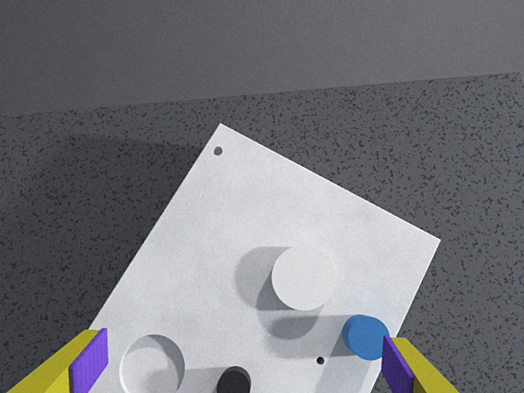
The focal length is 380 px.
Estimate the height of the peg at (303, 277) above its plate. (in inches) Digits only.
0.3
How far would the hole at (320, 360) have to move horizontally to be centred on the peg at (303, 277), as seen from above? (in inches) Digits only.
1.7
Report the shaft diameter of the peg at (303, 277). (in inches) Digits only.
1.3
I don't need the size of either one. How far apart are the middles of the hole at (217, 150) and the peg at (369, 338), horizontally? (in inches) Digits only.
5.2
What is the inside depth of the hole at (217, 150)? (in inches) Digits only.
0.2
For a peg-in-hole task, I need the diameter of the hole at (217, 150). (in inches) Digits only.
0.2
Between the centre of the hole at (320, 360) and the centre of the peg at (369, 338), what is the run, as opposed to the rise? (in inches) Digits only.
1.0
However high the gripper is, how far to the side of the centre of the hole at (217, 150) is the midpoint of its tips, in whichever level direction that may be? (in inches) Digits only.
4.0
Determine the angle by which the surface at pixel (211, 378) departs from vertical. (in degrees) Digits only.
90
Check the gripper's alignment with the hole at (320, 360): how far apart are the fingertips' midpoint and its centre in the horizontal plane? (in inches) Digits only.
1.6
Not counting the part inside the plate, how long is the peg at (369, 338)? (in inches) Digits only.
0.6
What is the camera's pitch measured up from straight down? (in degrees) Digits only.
14
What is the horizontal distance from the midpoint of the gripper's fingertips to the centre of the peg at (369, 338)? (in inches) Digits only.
2.3
